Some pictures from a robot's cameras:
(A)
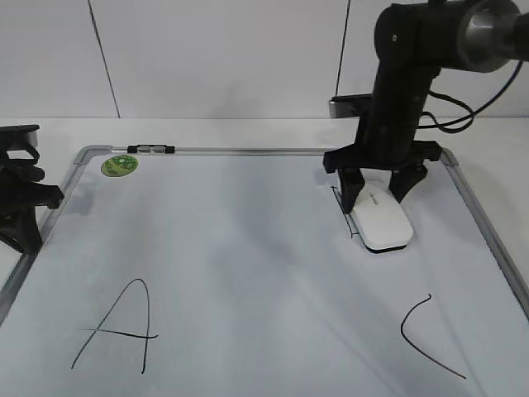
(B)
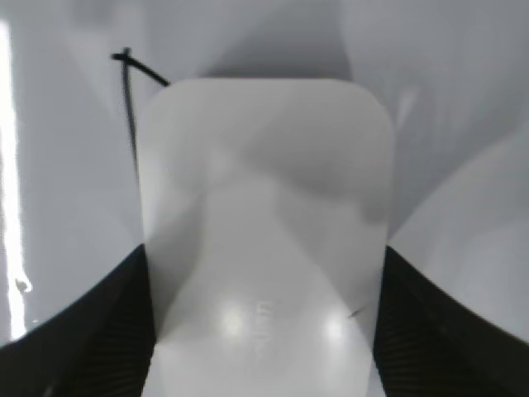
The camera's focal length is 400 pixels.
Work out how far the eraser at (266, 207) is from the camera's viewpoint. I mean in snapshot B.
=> About 9.4 cm from the camera.
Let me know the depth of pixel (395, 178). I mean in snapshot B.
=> That's 11.6 cm.
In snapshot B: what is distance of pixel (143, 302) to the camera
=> 9.8 cm or so.
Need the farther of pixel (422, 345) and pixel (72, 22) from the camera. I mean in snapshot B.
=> The more distant is pixel (72, 22).
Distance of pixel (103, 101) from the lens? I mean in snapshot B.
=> Looks like 11.0 cm.
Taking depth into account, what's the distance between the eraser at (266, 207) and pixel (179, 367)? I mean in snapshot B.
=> It's about 5.3 cm.
